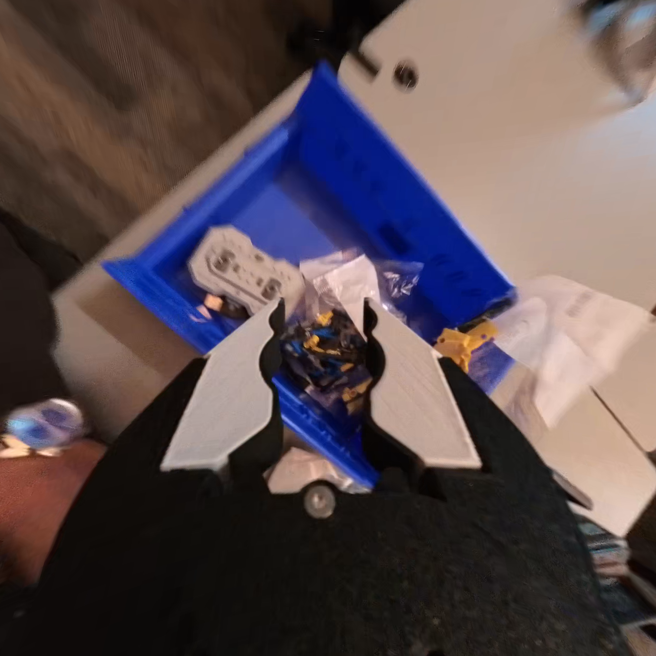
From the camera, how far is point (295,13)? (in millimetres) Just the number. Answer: 973
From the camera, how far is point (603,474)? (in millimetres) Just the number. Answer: 404
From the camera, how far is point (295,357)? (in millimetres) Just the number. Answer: 285
